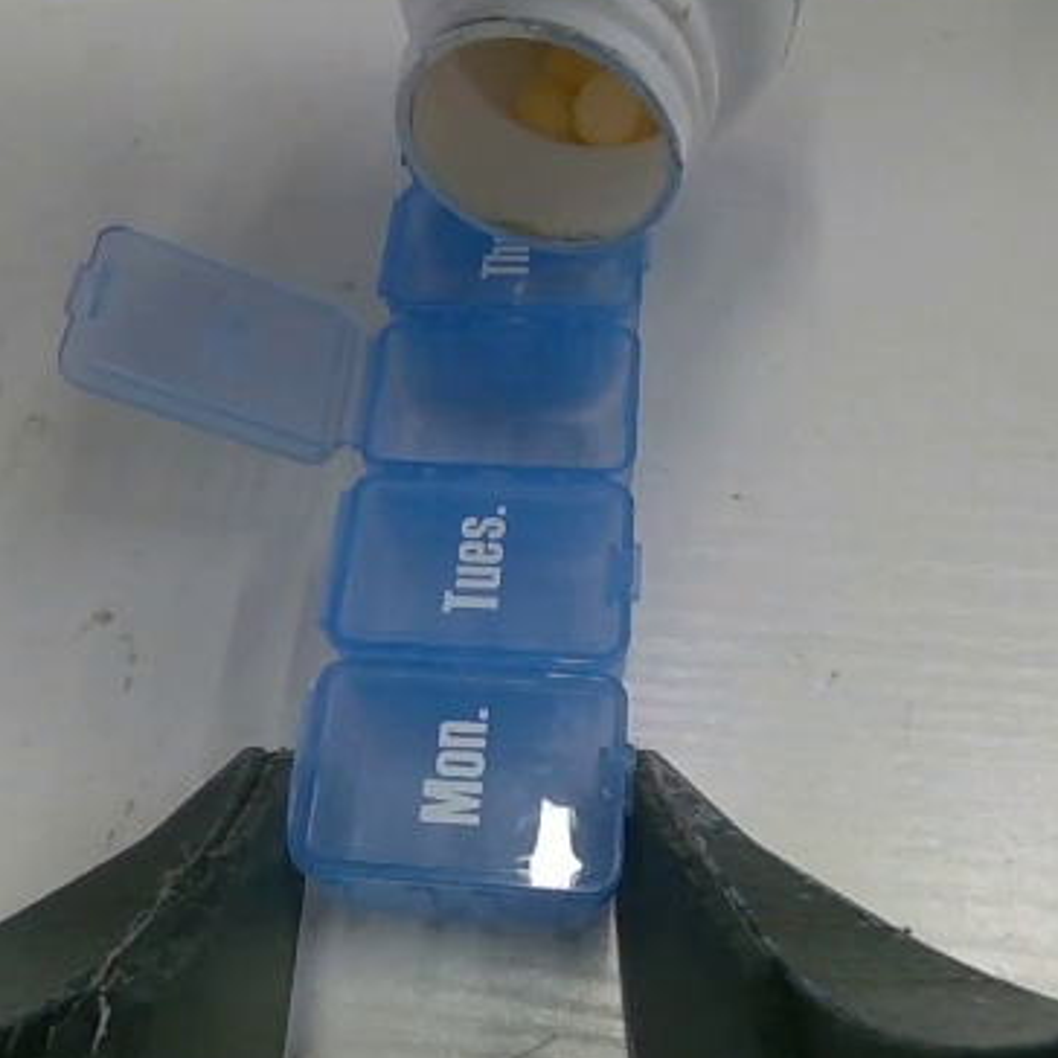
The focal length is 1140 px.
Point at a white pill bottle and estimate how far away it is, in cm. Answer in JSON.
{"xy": [681, 13], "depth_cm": 12.4}
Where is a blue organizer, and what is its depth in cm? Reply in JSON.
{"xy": [463, 774], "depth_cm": 13.1}
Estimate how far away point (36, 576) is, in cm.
17.8
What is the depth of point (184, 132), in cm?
22.4
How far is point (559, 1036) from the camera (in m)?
0.141
